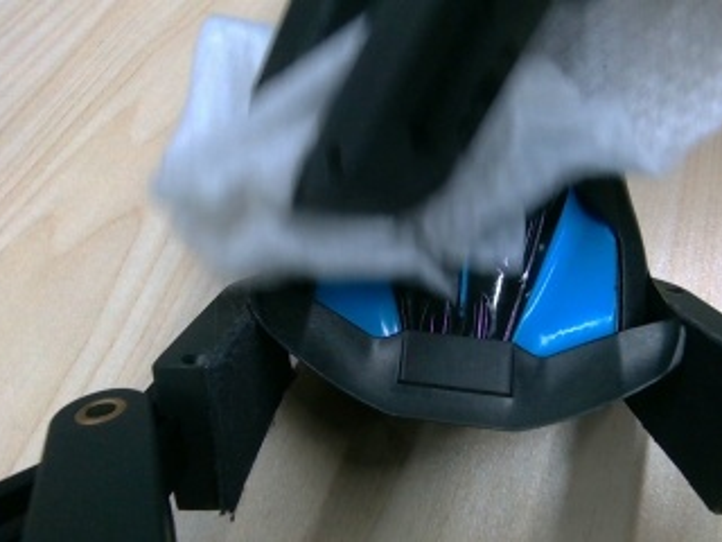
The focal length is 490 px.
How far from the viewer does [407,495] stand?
96 millimetres

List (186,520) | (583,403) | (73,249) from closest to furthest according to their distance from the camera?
1. (583,403)
2. (186,520)
3. (73,249)

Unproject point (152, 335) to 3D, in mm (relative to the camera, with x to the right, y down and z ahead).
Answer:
(-48, 15, 118)

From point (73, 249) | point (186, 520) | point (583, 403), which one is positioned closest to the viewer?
point (583, 403)

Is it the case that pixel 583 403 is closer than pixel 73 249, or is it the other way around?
pixel 583 403

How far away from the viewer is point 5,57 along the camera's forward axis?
16.4 cm

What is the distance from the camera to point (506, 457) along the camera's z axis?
9.6 centimetres

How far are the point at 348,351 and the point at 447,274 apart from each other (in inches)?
0.73

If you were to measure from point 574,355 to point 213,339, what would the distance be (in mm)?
50

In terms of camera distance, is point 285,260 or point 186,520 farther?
point 186,520

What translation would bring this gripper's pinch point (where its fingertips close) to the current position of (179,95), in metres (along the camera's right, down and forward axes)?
(-0.073, -0.059, 0.037)

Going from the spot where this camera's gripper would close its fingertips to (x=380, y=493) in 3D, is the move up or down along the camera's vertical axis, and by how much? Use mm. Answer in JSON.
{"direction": "down", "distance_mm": 36}

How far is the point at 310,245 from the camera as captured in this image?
0.065m

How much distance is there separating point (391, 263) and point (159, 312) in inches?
2.90

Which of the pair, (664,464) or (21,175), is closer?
(664,464)

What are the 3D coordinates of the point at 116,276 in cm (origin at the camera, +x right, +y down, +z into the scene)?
(-5.9, 0.1, 12.5)

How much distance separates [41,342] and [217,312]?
2.67 inches

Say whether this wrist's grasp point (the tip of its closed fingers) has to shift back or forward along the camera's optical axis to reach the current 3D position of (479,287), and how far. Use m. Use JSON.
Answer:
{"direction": "back", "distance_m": 0.039}

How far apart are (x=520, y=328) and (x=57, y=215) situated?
0.124m

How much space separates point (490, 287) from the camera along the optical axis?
0.238 feet

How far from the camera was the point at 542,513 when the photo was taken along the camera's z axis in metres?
0.091

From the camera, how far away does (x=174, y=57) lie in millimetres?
157

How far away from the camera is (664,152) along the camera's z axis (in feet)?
0.220

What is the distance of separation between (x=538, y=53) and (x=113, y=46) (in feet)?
0.488

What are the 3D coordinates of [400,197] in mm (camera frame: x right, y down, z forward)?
(5, -9, 62)

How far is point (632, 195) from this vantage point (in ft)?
0.387

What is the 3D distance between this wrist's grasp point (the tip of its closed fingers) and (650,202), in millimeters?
58
